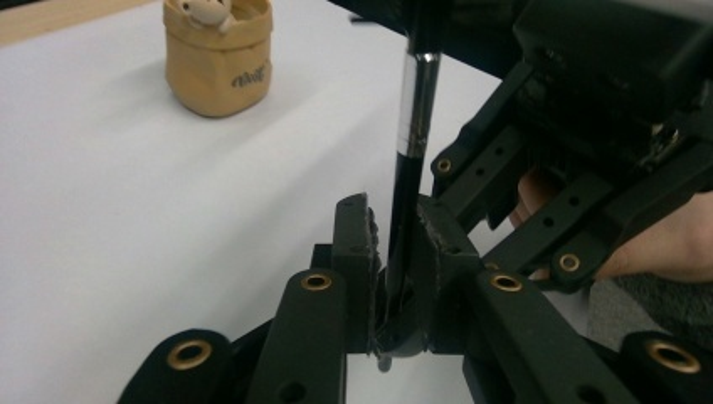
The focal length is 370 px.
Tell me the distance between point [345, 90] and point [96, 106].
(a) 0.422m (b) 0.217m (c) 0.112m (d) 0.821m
(b) 0.217m
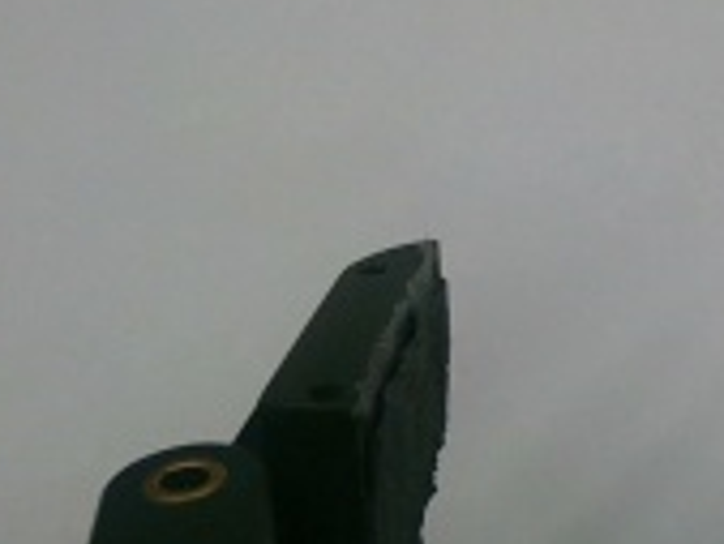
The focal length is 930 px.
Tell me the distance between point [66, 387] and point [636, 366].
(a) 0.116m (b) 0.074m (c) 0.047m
(a) 0.116m
